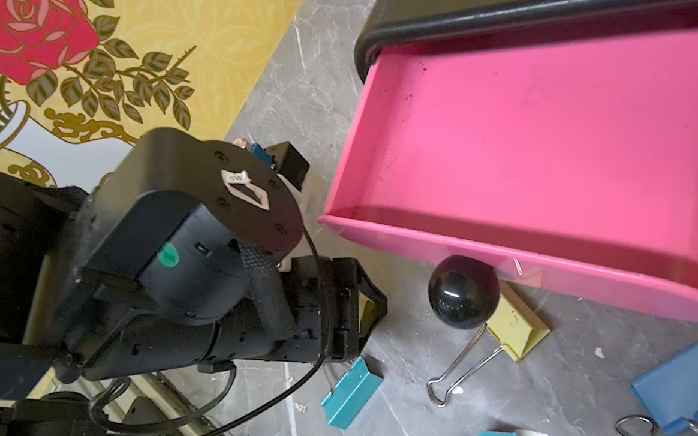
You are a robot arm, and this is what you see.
Operator: Is the spot at x=654, y=260 more in the foreground than the spot at x=536, y=408?
Robot: Yes
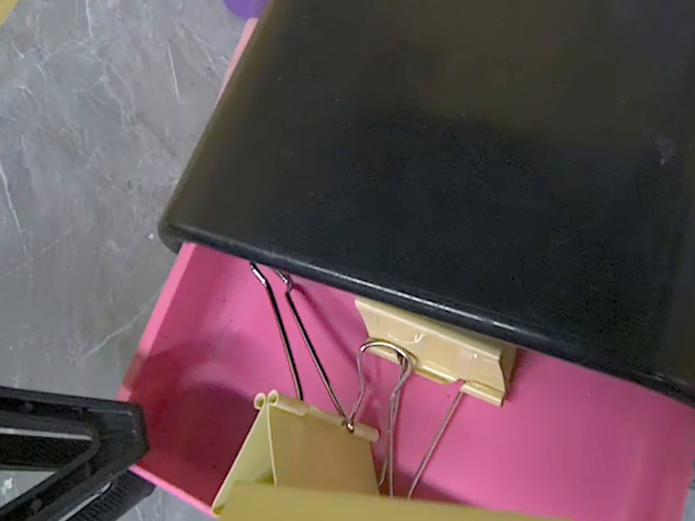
Operator: Is the spot at x=219, y=52 more in the foreground than the spot at x=241, y=232?
Robot: No
